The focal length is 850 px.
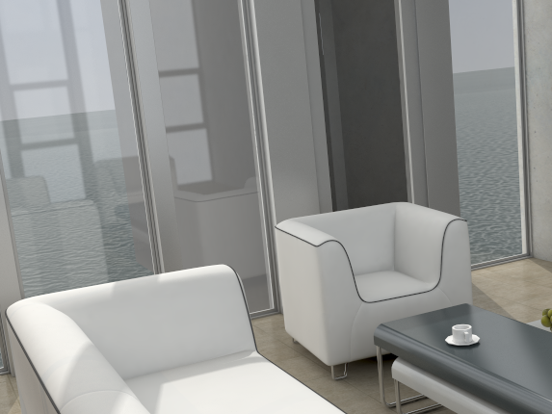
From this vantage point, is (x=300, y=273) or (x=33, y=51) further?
(x=33, y=51)

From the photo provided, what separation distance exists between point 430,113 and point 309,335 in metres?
1.99

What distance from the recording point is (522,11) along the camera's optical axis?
5.86 metres

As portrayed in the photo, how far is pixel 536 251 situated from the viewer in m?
6.10

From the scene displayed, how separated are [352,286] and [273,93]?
1.54 m

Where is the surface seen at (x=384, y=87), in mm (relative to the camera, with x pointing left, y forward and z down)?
(-692, 5443, -759)

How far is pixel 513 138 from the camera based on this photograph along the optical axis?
19.7 ft

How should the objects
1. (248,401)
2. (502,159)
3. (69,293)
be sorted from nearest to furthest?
(248,401)
(69,293)
(502,159)

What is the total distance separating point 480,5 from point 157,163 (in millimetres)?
2484

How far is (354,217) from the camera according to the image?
464 cm

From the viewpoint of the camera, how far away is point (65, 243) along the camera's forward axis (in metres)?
4.83

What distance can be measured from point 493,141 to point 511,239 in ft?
2.39

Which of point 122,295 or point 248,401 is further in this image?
point 122,295

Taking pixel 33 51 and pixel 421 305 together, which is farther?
pixel 33 51

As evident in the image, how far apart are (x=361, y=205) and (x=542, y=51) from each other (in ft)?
5.39

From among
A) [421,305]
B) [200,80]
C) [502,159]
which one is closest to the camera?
[421,305]

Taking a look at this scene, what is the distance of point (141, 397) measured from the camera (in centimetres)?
310

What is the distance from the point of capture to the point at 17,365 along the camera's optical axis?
10.4 feet

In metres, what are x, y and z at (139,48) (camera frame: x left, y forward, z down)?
(0.75, 4.77, -0.87)

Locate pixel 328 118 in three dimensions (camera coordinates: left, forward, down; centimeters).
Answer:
(-33, 531, -54)

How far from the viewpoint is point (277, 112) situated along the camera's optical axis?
514 centimetres

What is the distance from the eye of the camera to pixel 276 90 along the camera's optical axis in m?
5.11

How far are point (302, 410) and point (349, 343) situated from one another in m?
1.28
